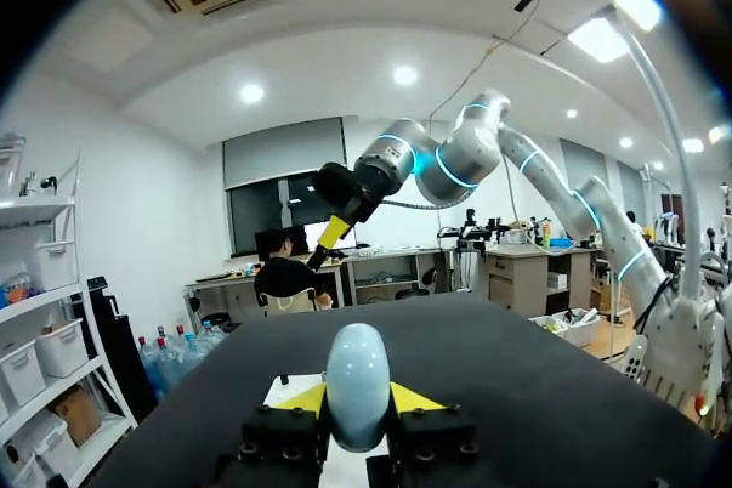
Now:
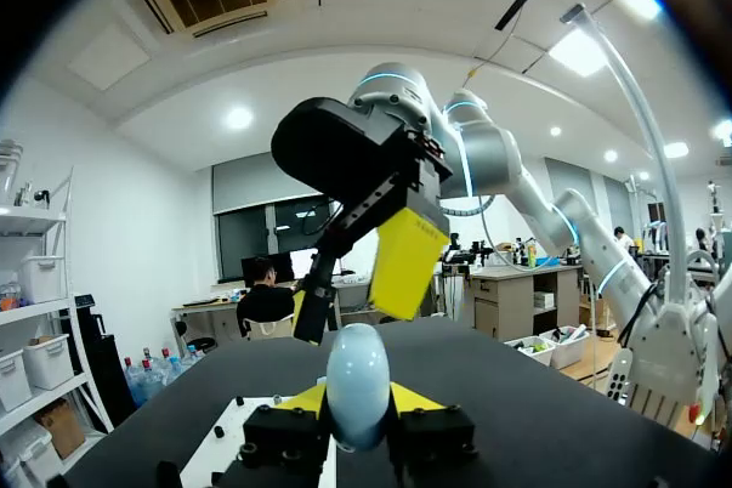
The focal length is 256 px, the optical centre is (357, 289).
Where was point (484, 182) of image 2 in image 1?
moved
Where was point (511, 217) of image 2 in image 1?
[530, 196]
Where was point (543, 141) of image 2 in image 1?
[559, 122]
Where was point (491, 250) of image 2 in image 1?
[506, 228]
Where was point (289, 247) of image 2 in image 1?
[303, 220]
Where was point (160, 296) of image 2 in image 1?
[173, 274]
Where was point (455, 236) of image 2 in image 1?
[471, 212]
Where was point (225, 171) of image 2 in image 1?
[236, 146]
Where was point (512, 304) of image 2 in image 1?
[527, 282]
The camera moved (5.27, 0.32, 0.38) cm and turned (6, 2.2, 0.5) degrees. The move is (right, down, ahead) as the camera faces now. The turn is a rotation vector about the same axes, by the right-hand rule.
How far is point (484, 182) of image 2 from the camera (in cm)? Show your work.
Match in image 1: it moved, so can't triangulate
Depth by eye ≈ 28.2 cm
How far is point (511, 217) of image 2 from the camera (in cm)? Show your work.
Match in image 1: (530, 196)
Lens distortion: too large to triangulate
Depth by eye ≈ 274.3 cm
